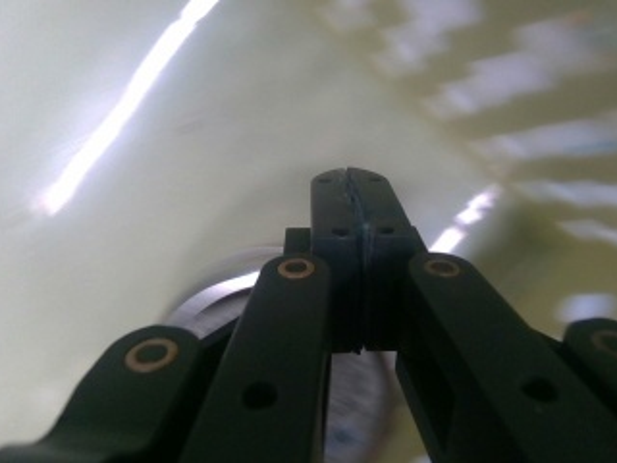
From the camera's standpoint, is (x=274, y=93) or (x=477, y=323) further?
(x=274, y=93)

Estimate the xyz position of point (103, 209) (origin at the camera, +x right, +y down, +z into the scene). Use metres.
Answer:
(-0.060, -0.006, 0.124)

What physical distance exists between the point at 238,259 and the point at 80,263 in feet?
0.157

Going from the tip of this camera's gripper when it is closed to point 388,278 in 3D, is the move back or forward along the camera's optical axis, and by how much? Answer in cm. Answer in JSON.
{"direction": "back", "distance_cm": 2.5}

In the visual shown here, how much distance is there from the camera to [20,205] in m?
0.124

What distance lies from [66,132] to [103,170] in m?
0.014

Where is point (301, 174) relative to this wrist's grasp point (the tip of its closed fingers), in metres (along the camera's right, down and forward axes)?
(-0.011, -0.012, 0.012)

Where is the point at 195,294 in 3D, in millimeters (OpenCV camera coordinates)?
(-34, 19, 127)

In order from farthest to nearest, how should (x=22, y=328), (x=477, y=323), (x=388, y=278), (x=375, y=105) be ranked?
(x=22, y=328) > (x=375, y=105) > (x=388, y=278) > (x=477, y=323)

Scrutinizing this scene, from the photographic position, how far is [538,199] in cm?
11.6

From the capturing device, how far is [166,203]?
0.123m

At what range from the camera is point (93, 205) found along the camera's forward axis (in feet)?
0.406

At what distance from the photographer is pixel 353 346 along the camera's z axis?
0.281 ft

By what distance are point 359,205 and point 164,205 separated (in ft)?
0.200

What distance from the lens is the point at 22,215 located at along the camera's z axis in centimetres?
12.5

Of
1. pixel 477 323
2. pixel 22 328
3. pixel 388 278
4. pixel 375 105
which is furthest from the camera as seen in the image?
pixel 22 328

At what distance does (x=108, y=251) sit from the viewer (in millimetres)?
127

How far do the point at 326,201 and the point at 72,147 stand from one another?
77mm

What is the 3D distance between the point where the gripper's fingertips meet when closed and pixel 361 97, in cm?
3.3

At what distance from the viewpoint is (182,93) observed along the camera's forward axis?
11.6 centimetres

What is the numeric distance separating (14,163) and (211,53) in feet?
0.212

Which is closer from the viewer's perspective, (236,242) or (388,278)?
(388,278)

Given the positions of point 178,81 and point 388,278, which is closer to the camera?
point 388,278

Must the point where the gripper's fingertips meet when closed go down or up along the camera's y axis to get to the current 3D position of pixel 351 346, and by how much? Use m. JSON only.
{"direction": "down", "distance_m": 0.028}

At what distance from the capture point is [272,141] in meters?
0.118

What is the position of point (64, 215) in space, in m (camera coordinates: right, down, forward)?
(-0.071, -0.005, 0.125)

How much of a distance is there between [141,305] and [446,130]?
0.339 feet
